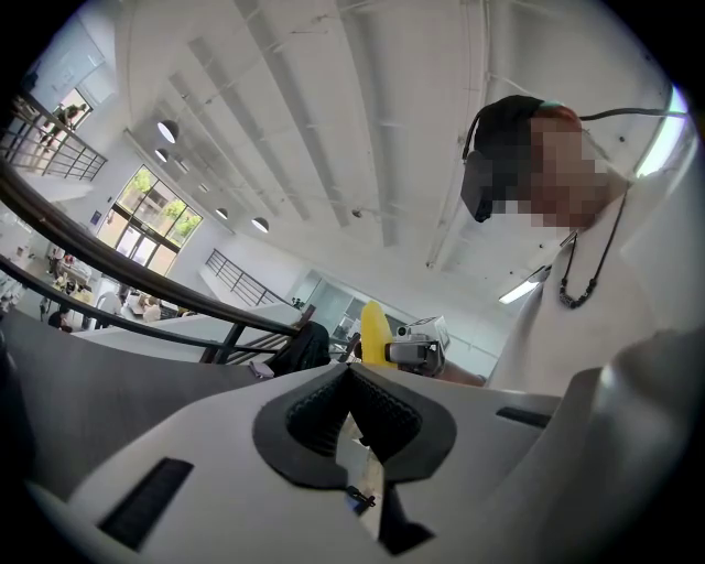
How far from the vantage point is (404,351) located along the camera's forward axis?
0.271 m

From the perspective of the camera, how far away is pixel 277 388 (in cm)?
7.3

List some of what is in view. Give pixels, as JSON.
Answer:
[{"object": "white beamed ceiling", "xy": [329, 120]}]

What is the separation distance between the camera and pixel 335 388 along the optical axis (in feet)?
0.300

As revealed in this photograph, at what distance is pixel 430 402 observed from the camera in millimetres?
62

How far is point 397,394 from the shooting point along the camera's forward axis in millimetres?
71

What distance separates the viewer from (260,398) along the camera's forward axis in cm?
6.3

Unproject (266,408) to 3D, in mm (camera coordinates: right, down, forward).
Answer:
(-37, 55, 57)

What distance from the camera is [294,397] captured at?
6.8 centimetres

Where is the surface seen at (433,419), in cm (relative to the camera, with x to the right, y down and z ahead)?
(3.3, 5.6, 5.2)

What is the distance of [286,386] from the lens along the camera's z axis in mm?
76
